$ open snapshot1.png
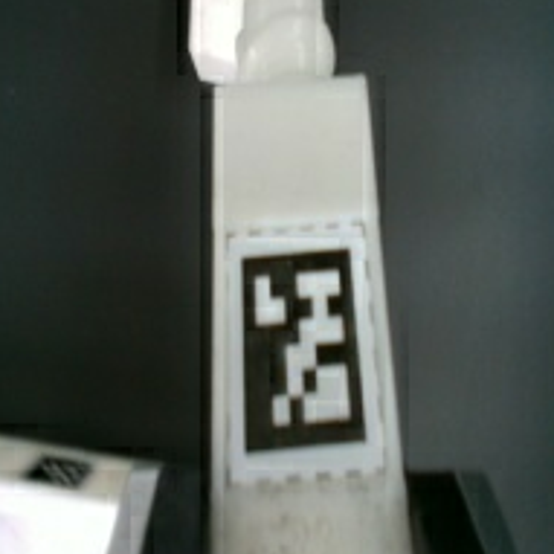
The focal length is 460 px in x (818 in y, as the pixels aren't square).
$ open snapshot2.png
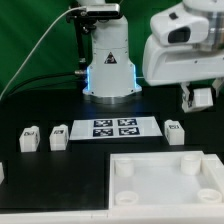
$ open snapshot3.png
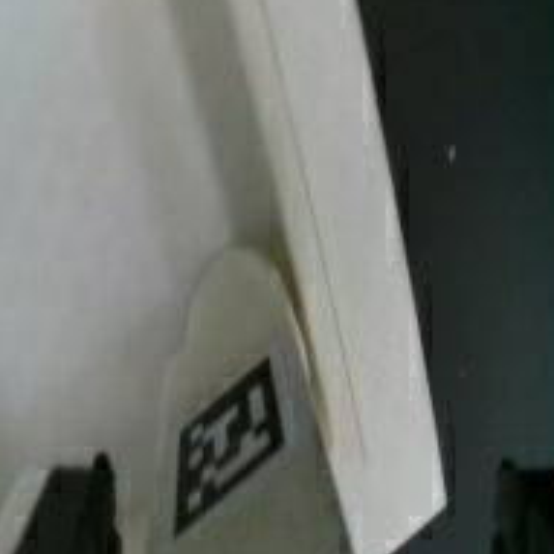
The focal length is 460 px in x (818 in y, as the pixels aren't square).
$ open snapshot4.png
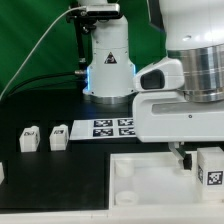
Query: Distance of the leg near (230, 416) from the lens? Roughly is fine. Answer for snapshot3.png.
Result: 9cm
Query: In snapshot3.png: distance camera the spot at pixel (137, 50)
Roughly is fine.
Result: 12cm
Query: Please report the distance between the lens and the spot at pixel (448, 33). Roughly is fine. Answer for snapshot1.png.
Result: 21cm
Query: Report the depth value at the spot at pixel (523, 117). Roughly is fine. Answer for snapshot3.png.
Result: 15cm
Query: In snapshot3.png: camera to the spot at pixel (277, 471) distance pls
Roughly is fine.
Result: 7cm
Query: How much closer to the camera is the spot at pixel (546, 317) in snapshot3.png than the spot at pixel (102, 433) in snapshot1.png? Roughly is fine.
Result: 4cm
